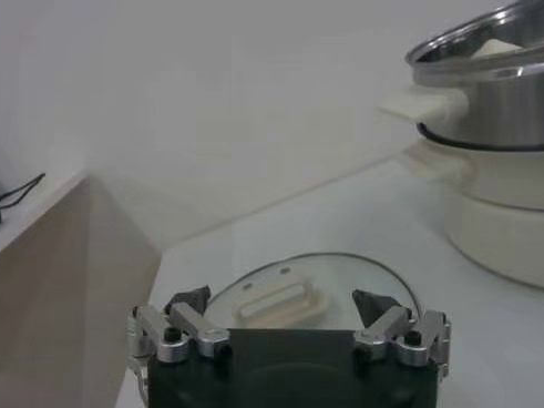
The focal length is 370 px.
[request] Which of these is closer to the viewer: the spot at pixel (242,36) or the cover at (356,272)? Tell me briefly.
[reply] Looks like the cover at (356,272).
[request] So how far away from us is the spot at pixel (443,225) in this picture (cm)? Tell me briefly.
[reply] About 46.3cm.
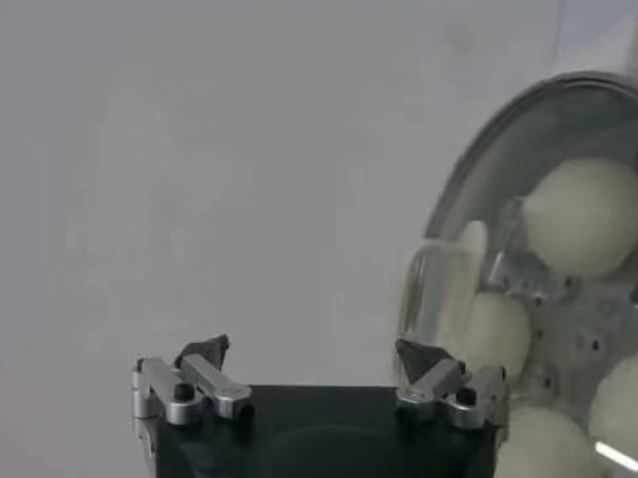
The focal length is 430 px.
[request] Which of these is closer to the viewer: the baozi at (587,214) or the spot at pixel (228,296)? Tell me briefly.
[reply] Looks like the baozi at (587,214).
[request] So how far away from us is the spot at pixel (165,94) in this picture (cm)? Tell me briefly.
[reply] About 54.7cm.
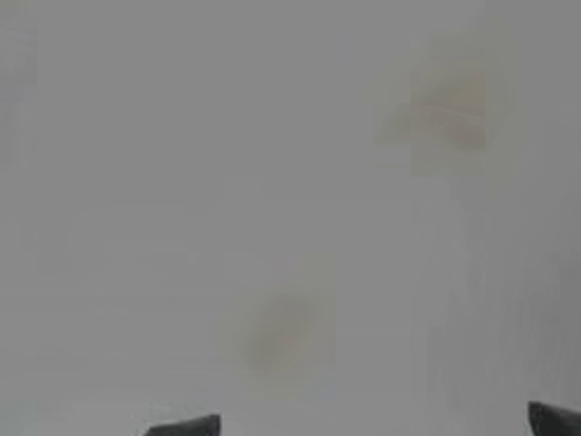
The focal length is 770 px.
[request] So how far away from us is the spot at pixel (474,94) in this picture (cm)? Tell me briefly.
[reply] About 63.4cm.
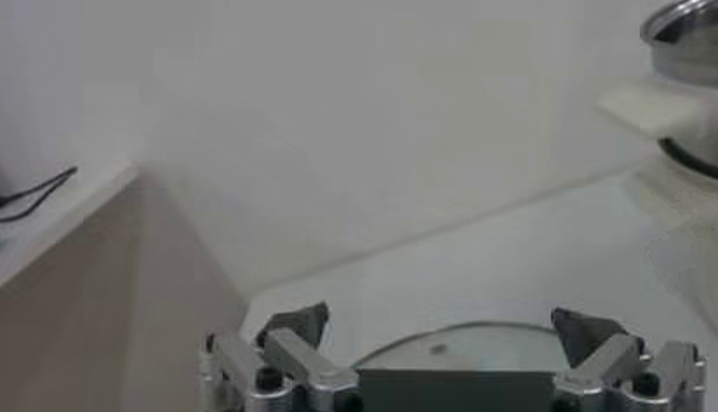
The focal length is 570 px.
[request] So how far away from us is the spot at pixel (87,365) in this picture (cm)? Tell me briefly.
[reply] About 79.1cm.
